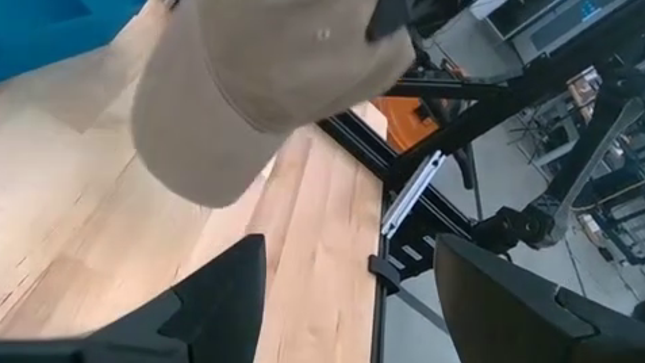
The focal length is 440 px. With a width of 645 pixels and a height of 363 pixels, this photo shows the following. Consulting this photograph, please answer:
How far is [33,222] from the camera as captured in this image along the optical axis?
322 mm

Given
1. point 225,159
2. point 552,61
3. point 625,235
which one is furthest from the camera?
point 625,235

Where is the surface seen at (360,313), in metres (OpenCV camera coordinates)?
(0.045, 0.159, 0.530)

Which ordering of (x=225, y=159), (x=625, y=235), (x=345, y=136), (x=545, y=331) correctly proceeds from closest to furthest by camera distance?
(x=545, y=331), (x=225, y=159), (x=345, y=136), (x=625, y=235)

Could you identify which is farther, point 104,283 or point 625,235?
point 625,235

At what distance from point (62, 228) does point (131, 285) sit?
0.070 meters

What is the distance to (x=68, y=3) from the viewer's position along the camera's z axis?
1.477 ft

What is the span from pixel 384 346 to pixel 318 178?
0.762ft

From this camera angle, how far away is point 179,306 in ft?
0.224

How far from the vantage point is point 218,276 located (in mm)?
79

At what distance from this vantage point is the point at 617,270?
4762 mm

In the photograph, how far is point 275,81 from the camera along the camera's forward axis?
0.243 metres

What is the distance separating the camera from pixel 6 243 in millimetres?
303

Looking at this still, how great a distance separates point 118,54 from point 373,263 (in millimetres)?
399

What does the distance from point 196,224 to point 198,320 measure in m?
0.378

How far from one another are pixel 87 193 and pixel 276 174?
0.233 metres

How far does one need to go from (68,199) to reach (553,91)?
571 millimetres

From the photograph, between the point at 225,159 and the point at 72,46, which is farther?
the point at 72,46

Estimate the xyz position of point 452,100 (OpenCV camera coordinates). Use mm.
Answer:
(181, -113, 615)

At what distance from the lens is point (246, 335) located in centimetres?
8.5

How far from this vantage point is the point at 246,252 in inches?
3.62

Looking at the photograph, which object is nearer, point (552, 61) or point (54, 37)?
point (54, 37)

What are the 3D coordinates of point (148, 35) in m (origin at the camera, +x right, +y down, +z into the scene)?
(-0.206, -0.172, 0.509)
